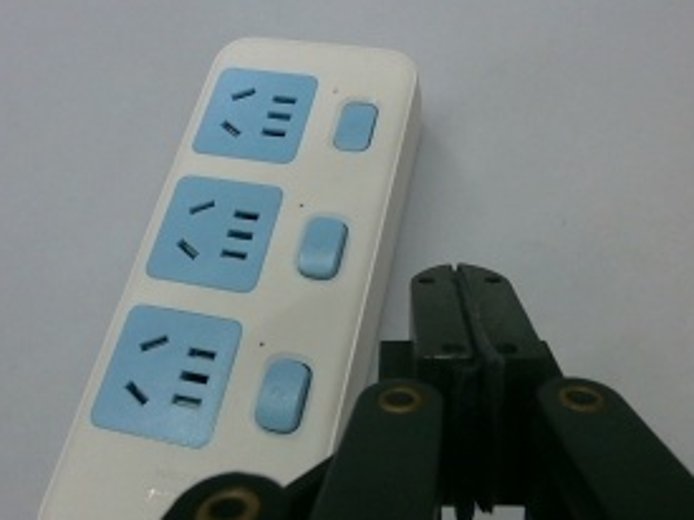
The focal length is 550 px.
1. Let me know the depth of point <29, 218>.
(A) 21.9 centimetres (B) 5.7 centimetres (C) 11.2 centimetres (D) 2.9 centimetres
(A)
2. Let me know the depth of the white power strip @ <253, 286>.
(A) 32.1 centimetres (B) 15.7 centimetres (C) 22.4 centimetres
(B)
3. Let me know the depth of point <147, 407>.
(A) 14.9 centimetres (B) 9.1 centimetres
(A)
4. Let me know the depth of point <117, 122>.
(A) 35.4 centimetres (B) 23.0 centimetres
(B)
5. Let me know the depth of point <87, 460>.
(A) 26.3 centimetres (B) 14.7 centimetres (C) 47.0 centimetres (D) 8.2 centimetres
(B)
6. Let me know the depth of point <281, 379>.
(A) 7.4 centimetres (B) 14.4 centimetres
(B)
